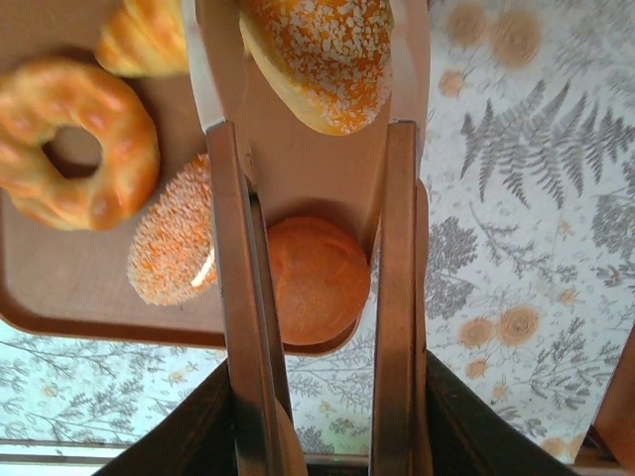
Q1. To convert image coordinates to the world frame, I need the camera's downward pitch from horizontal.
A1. 73°.

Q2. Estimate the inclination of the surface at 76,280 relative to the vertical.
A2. 89°.

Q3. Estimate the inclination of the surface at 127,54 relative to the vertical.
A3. 58°.

